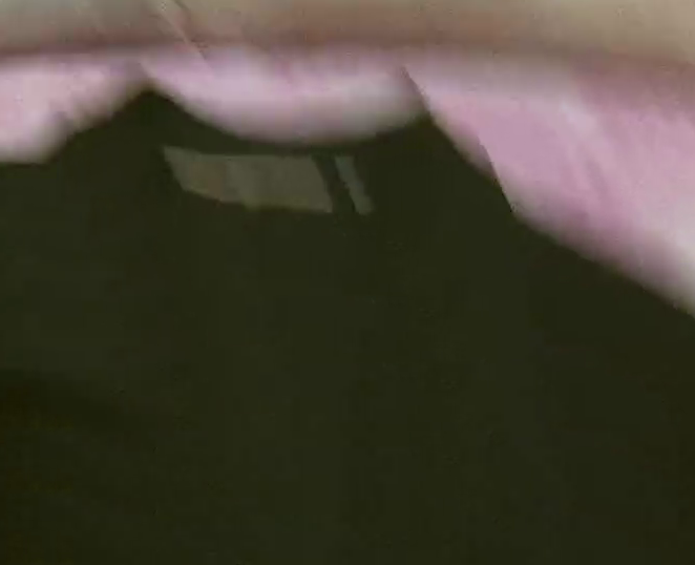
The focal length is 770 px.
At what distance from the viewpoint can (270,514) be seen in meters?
0.237

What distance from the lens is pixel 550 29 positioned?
1.241ft

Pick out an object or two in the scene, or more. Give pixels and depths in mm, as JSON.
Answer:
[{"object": "dark garment", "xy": [310, 427], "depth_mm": 259}]

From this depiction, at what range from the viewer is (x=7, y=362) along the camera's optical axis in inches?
11.34

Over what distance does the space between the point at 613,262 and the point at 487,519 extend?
0.398 ft

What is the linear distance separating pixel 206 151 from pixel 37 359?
0.429 feet

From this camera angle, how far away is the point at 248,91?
39.3 centimetres

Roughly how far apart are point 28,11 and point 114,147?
0.159m

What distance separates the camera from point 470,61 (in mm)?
393

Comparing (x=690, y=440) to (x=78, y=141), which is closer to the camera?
(x=690, y=440)

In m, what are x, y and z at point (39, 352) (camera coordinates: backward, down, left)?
(-0.290, 0.025, 0.121)

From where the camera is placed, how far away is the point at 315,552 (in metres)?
0.226

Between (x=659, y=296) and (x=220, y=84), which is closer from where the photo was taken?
(x=659, y=296)

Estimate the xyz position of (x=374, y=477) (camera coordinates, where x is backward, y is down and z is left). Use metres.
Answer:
(-0.244, 0.062, -0.009)

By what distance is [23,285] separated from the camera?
0.317 meters

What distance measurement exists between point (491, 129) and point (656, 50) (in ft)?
0.342

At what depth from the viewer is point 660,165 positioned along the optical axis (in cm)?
33.3
